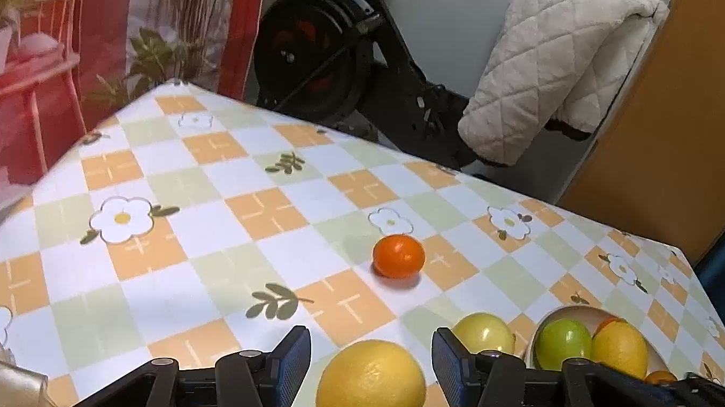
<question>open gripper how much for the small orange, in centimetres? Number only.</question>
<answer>4.1</answer>
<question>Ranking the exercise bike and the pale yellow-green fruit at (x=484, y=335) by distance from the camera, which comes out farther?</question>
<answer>exercise bike</answer>
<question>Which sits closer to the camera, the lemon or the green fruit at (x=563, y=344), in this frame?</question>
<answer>lemon</answer>
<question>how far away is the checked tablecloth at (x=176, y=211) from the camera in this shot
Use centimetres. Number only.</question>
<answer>29.6</answer>
